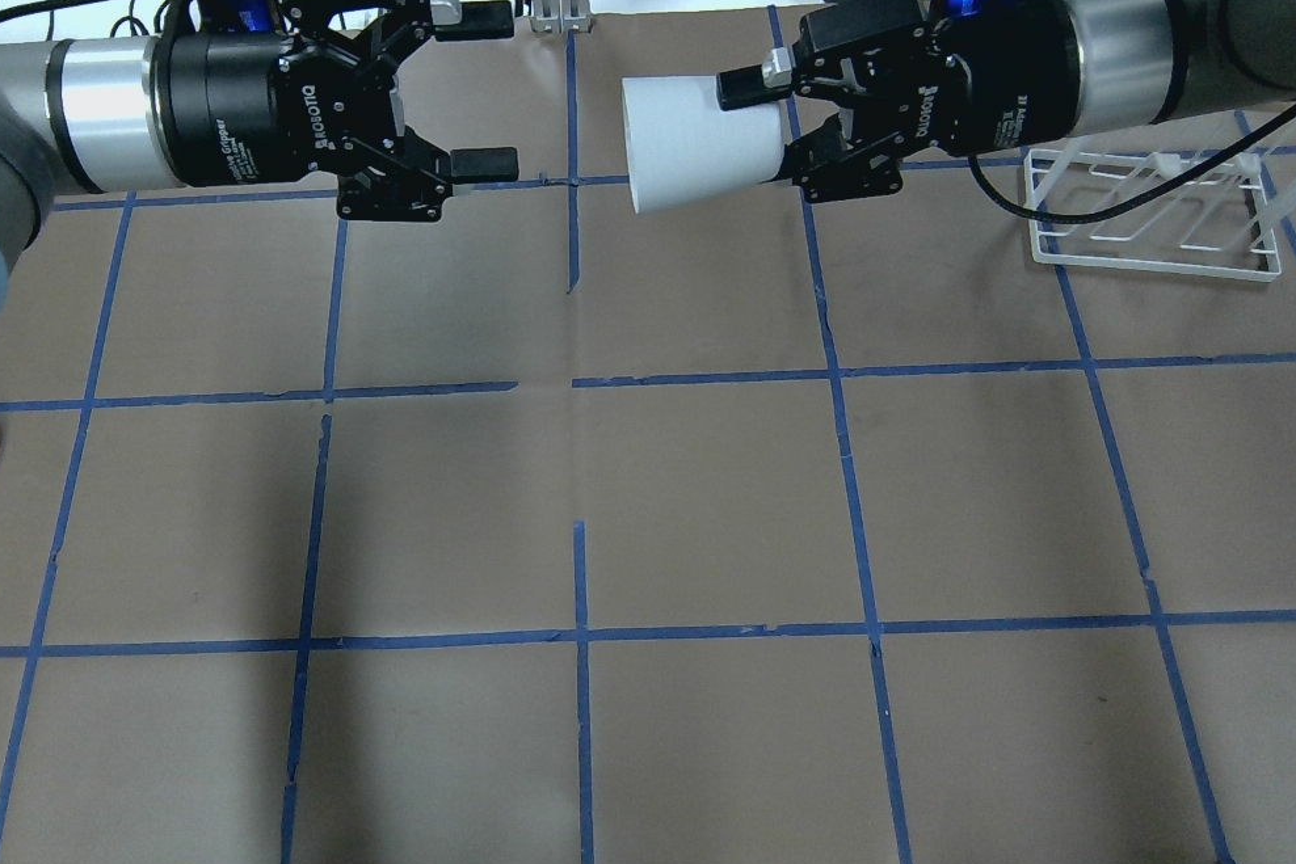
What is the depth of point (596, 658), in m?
0.773
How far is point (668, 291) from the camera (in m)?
0.920
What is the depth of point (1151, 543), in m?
0.795
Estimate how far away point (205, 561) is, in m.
0.830
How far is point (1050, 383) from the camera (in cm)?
86.1
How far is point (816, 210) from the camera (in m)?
0.950
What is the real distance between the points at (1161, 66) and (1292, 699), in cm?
57.8
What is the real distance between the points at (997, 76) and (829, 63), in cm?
8.5
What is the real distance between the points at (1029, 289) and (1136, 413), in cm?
15.2
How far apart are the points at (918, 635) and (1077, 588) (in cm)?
14.3
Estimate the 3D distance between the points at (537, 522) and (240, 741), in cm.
30.9
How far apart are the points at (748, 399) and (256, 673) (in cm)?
50.6
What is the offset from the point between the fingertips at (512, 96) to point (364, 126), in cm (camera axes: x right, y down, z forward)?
-7.6, 1.7, -0.5
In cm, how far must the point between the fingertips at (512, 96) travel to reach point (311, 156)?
11.1
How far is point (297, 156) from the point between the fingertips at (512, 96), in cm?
11.5
